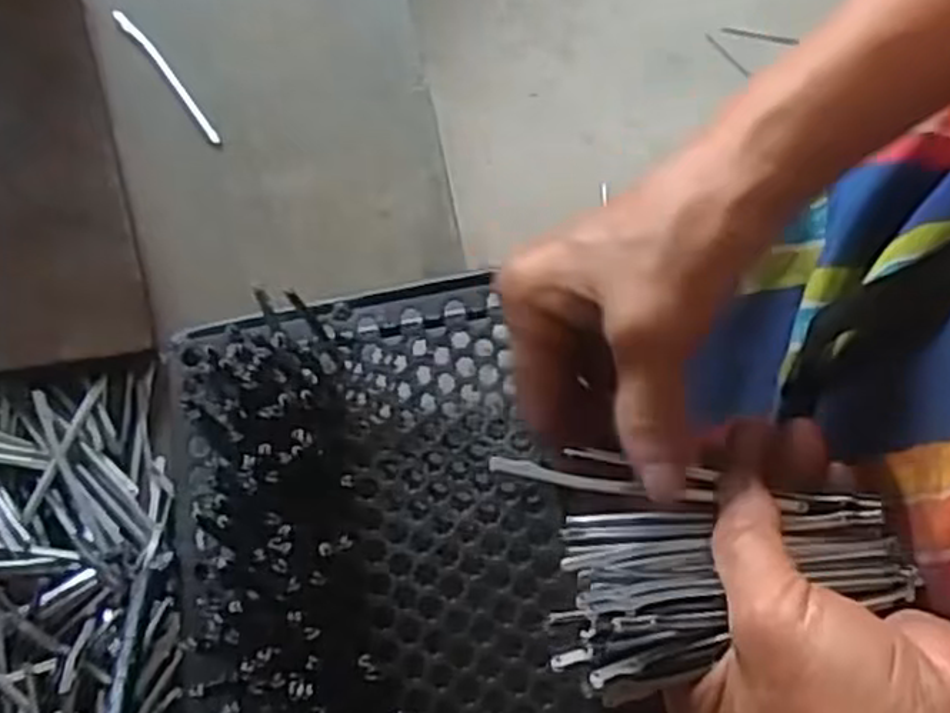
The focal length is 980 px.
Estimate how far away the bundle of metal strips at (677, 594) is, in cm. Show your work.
Opposite edges: (489, 460), (920, 584)
Real span ≈ 14.2 cm
Span in pixels = sqrt((920 - 489)^2 + (584 - 460)^2) = 448 px
Depth = focal length * real span / span in pixels = 980 * 14.2 / 448 = 31.1 cm
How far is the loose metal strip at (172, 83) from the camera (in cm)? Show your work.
Opposite edges: (115, 10), (222, 146)
Real span ≈ 9.6 cm
Span in pixels = sqrt((222 - 115)^2 + (146 - 10)^2) = 173 px
Depth = focal length * real span / span in pixels = 980 * 9.6 / 173 = 54.4 cm
